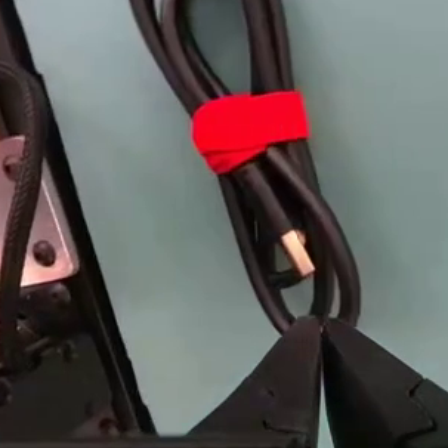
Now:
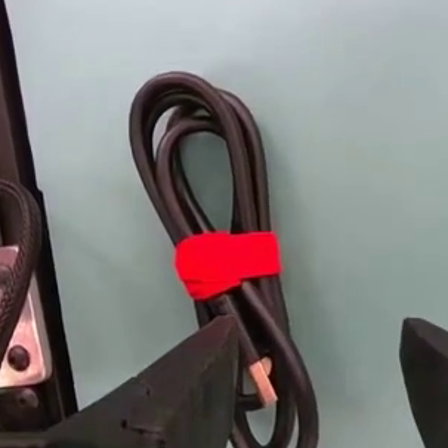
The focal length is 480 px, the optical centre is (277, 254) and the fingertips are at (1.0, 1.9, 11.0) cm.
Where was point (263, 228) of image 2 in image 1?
[287, 87]
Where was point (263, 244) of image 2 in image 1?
[288, 105]
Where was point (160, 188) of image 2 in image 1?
[167, 50]
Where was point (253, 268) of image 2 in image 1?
[279, 132]
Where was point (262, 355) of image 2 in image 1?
[296, 227]
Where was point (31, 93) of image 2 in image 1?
out of view
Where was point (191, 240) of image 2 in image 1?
[207, 106]
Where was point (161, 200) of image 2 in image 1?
[170, 64]
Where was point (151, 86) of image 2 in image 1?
out of view
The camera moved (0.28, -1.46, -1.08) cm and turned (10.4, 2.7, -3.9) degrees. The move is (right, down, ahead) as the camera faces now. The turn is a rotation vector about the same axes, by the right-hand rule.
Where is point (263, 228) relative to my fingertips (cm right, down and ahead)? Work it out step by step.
Match in image 1: (287, 87)
Lens distortion: small
With the camera's turn undone = (287, 87) rotated by (-10.4, -2.7, 3.9) degrees = (272, 180)
Parallax in y = 180 - 228 = -48 px
Pixels from centre = 180 - 254 = -74 px
Depth = (focal length * move down - pixels from centre * move ahead) / parallax = (480 * (-1.46) - (-74) * (-1.08)) / (-48) = (-700.8 - 79.92) / (-48) = -780.72 / (-48) = 16.3 cm
Right of the camera = (x - centre x) * depth / focal length = (263 - 277) * 16.3 / 480 = -0.5 cm
Down from the camera = (y - centre y) * depth / focal length = (228 - 254) * 16.3 / 480 = -0.9 cm
Offset = (right, down, depth) - fingertips = (-0.5, -0.9, 16.3) - (1.0, 1.9, 11.0) = (-1.5, -2.8, 5.3) cm
Is that point where the fingertips would close? no
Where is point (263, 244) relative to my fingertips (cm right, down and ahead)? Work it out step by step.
Match in image 1: (288, 105)
Lens distortion: small
With the camera's turn undone = (288, 105) rotated by (-10.4, -2.7, 3.9) degrees = (272, 197)
Parallax in y = 197 - 244 = -47 px
Pixels from centre = 197 - 254 = -57 px
Depth = (focal length * move down - pixels from centre * move ahead) / parallax = (480 * (-1.46) - (-57) * (-1.08)) / (-47) = (-700.8 - 61.56) / (-47) = -762.36 / (-47) = 16.2 cm
Right of the camera = (x - centre x) * depth / focal length = (263 - 277) * 16.2 / 480 = -0.5 cm
Down from the camera = (y - centre y) * depth / focal length = (244 - 254) * 16.2 / 480 = -0.3 cm
Offset = (right, down, depth) - fingertips = (-0.5, -0.3, 16.2) - (1.0, 1.9, 11.0) = (-1.5, -2.2, 5.2) cm
Is that point where the fingertips would close? no
